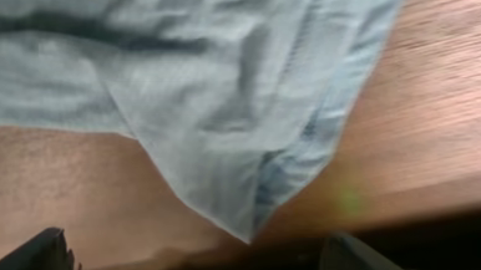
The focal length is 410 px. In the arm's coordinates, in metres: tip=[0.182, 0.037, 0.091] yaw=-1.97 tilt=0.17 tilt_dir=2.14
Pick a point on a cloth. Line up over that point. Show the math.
Cloth: at (161, 10)
Going straight down, the gripper lands at: (217, 63)
Offset right in the image ≈ -0.025 m
Offset up in the image ≈ 0.022 m
Image right, in the arm's axes = (cos(yaw), sin(yaw)) = (cos(-1.97), sin(-1.97)) = (-0.389, -0.921)
Image up, in the arm's axes = (-sin(yaw), cos(yaw)) = (0.921, -0.389)
Move = offset right × image right + offset up × image up = -0.025 × (-0.389, -0.921) + 0.022 × (0.921, -0.389) = (0.030, 0.014) m
New position = tip + move = (0.182, 0.037) + (0.030, 0.014) = (0.212, 0.051) m
Distance to move = √(0.030² + 0.014²) = 0.033 m
Already lined up (within 0.02 m)? 0.033 ≥ 0.02, so no
